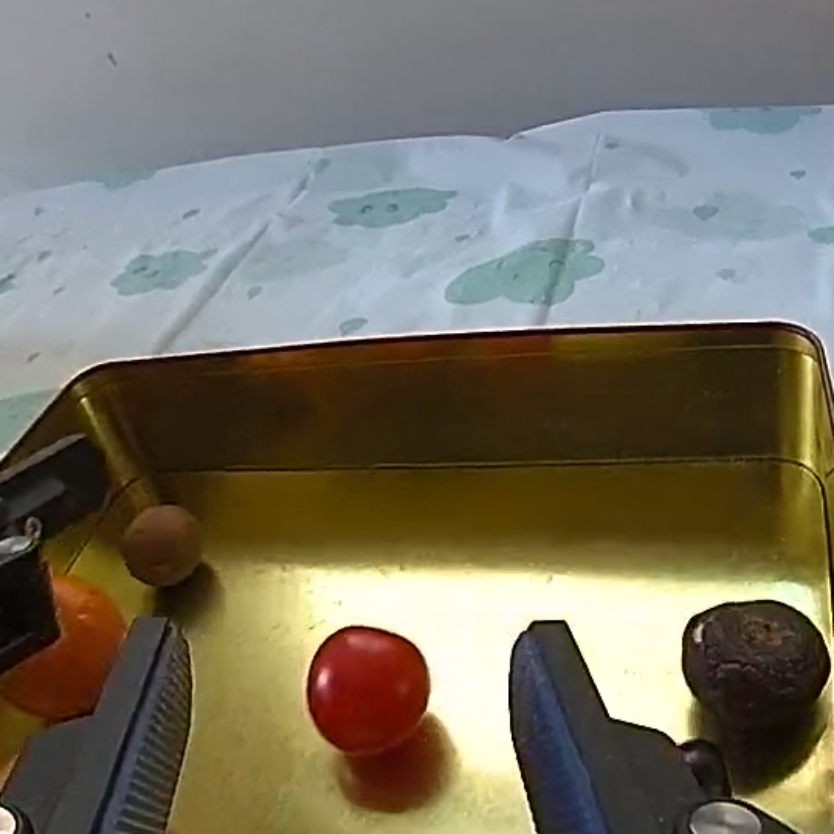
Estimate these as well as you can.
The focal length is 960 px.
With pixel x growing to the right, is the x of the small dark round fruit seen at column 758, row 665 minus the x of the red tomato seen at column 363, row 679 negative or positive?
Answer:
Positive.
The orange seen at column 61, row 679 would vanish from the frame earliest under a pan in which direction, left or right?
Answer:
Right.
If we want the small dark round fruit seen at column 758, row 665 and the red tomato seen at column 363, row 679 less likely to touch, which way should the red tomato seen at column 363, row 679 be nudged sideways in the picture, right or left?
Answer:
Left.
